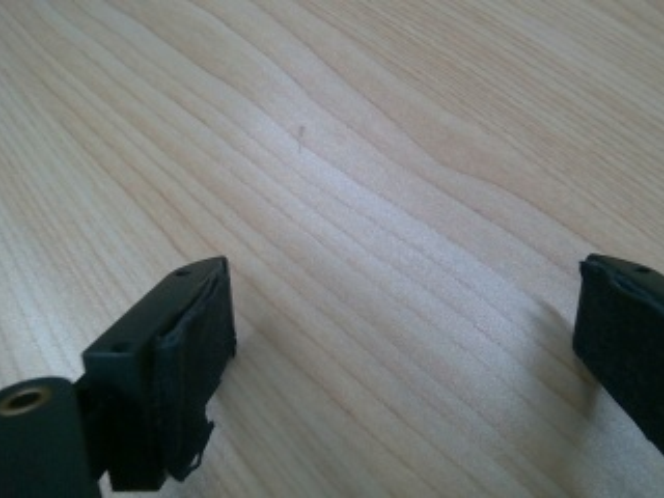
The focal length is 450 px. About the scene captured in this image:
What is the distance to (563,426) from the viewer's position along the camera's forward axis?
0.303 feet

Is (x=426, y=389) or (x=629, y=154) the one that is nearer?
(x=426, y=389)

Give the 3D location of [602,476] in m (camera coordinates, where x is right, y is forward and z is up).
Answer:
(0.055, 0.087, -0.046)

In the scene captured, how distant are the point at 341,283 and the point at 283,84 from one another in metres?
0.07

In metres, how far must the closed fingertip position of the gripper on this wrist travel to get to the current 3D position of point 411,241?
0.01

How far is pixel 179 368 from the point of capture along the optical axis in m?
0.06

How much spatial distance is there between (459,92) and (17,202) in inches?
5.12

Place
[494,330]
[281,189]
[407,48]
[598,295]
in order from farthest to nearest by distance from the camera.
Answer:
[407,48] → [281,189] → [494,330] → [598,295]

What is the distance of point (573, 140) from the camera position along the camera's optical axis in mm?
127

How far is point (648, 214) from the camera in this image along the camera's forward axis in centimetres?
11.4

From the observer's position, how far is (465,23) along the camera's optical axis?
15.1 cm

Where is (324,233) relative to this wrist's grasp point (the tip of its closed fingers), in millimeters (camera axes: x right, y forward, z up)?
(-19, 6, 10)

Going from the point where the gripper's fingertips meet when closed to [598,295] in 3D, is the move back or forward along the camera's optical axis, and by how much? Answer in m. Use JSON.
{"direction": "back", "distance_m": 0.033}

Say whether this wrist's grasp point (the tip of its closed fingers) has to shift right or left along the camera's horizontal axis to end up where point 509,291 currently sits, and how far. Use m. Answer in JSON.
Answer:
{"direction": "right", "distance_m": 0.026}

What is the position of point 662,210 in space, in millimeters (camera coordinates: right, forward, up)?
(89, 114, 10)

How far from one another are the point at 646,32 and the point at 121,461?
189 millimetres

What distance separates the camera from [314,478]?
0.302 ft

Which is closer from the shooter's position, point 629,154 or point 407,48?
point 629,154

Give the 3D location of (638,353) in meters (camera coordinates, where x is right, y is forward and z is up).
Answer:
(0.050, 0.069, -0.017)

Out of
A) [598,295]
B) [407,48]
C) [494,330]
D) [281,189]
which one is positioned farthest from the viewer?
[407,48]

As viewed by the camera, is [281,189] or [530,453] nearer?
[530,453]

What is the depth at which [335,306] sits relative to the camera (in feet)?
0.36

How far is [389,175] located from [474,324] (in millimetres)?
47

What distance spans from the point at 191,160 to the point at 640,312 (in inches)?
4.49

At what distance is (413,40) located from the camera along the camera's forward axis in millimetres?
149

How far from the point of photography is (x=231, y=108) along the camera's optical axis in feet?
0.46
